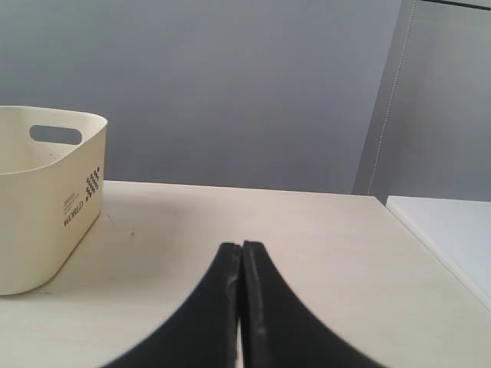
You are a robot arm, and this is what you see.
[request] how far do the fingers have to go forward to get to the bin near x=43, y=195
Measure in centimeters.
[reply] approximately 24.1cm
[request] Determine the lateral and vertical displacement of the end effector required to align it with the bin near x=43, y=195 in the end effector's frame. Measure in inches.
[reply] 7.6in left, 3.3in down
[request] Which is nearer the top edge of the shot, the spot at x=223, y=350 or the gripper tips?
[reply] the gripper tips
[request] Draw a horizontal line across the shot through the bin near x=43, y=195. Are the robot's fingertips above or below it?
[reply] below
